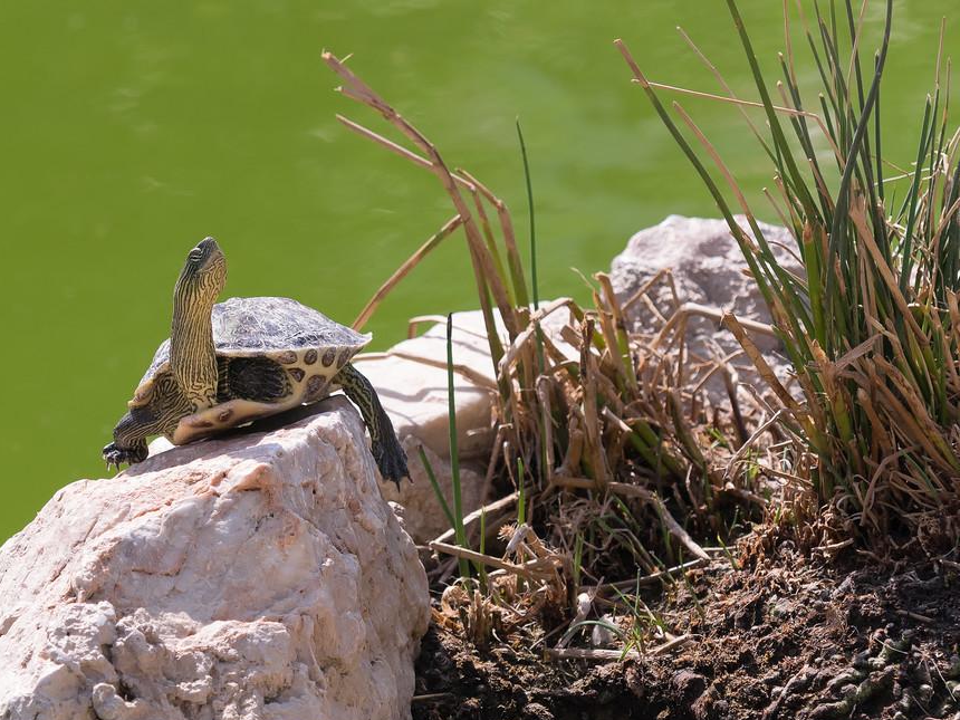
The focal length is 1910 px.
Operator: How about the large white rock at 702,286, does it exceed 0.09 m across? Answer yes or no.
Robot: Yes
Operator: Which is closer to where the photo was taken from, the large white rock at 702,286 or the turtle at 245,367?
Robot: The turtle
Operator: Is the breadth of the dry brown grass blade at 450,189 smaller than 0.02 m? Answer yes or no.
Robot: Yes
